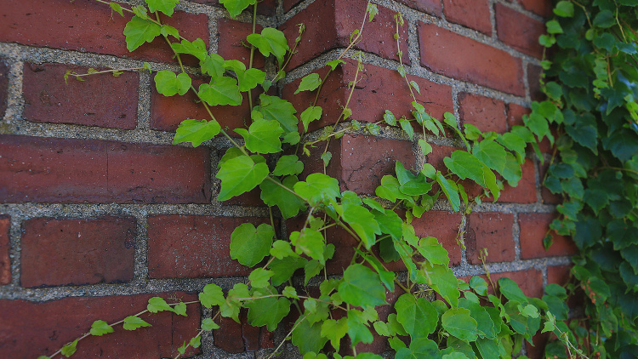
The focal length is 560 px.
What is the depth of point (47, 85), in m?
0.459
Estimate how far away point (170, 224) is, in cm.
48.6
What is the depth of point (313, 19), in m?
0.521
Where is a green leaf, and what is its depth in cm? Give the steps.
Position in the image: (240, 176)
Opposite edges: (217, 197), (264, 163)
Span in pixels = √((264 - 217)² + (197 - 163)²) = 58 px
True span ≈ 4.7 cm
Depth = focal length × true span / span in pixels = 560 × 4.7 / 58 = 45.4 cm
